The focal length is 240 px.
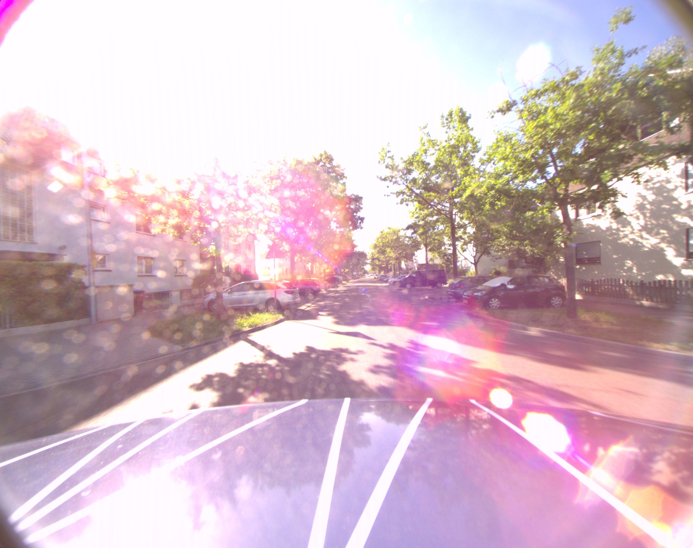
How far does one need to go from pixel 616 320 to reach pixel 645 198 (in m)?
8.47

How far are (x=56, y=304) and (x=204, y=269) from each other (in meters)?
16.5

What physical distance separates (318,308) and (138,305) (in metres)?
7.84

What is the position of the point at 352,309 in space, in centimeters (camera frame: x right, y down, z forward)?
(21, 161, 1182)

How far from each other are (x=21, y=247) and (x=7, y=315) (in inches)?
239

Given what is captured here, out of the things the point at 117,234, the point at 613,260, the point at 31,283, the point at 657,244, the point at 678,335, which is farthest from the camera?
the point at 117,234

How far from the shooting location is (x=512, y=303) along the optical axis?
404 inches

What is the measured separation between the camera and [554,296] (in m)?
9.99

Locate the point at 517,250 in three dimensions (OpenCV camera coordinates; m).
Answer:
(10.82, -1.65, 15.53)

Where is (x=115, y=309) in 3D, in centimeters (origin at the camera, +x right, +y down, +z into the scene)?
(-883, 124, 923)

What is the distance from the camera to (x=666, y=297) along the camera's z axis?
891 centimetres

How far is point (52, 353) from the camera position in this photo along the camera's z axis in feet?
19.0

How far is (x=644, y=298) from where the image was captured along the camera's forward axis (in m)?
9.26

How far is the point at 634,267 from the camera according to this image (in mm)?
12095

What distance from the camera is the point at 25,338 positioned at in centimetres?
694

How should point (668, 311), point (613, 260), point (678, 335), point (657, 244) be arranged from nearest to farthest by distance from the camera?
point (678, 335) → point (668, 311) → point (657, 244) → point (613, 260)

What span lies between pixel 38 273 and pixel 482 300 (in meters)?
15.1

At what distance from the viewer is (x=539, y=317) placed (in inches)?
337

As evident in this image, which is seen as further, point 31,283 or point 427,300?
point 427,300

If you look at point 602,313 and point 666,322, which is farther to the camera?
point 602,313

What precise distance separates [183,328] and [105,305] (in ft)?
12.2

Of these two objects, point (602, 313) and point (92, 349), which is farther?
point (602, 313)

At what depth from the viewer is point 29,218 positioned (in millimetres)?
10741
